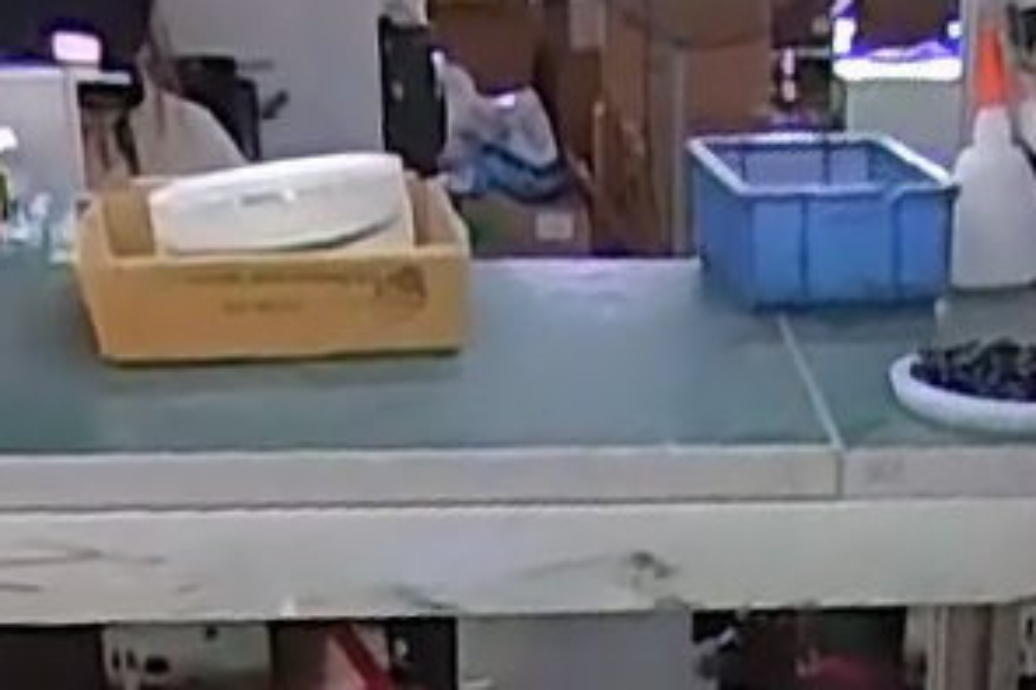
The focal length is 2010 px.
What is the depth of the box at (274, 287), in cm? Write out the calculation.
Edge pixels: (75, 277), (471, 260)
Actual size ≈ 16.6 cm
Size in the image = √((471 − 75)² + (277 − 260)²) = 396 px
Depth = focal length × actual size ÷ size in the image = 2010 × 16.6 ÷ 396 = 84.3 cm
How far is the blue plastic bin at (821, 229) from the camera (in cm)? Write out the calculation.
Edge pixels: (690, 219), (951, 219)
Actual size ≈ 11.9 cm
Size in the image = 951 − 690 = 261 px
Depth = focal length × actual size ÷ size in the image = 2010 × 11.9 ÷ 261 = 91.6 cm
